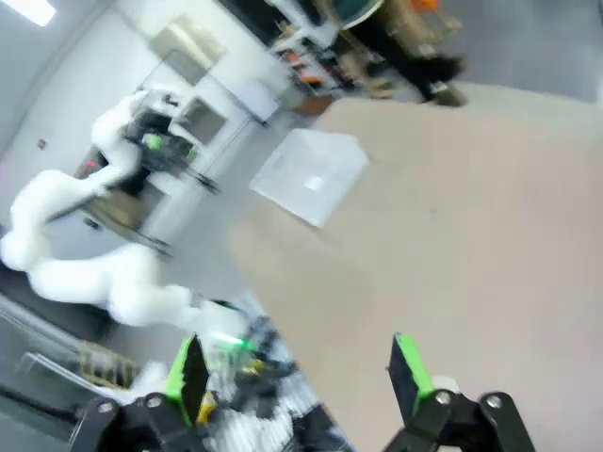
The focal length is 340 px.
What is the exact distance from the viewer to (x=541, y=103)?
4.664 ft

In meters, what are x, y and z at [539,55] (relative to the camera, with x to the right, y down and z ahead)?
(1.496, -1.166, 1.569)

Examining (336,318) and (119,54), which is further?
(119,54)

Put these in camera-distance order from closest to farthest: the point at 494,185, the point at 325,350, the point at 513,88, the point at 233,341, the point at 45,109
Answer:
1. the point at 494,185
2. the point at 325,350
3. the point at 233,341
4. the point at 513,88
5. the point at 45,109

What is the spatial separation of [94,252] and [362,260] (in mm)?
3766

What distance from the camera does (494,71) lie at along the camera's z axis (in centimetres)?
178.2

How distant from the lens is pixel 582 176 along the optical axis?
376 mm

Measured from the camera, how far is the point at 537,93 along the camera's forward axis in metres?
1.47

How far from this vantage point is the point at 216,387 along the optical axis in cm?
87.0

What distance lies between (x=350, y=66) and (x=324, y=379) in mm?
2231

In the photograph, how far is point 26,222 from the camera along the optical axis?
625 mm

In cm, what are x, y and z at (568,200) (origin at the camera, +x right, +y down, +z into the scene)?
(37.6, -5.5, 38.0)

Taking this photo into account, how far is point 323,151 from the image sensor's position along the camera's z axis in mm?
894

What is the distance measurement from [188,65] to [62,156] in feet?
5.79

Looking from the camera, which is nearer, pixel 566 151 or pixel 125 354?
pixel 566 151

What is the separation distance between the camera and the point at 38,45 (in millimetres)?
2008

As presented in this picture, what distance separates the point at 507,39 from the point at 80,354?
4.53 m

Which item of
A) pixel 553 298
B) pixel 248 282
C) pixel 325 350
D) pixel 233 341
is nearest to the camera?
pixel 553 298

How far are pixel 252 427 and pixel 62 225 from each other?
3.55m

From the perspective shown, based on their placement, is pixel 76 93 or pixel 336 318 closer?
pixel 336 318

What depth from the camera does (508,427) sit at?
0.238 feet

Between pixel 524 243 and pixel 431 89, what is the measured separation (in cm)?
186.4

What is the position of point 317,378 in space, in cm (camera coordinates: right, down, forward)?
(2.3, 23.0, 53.6)
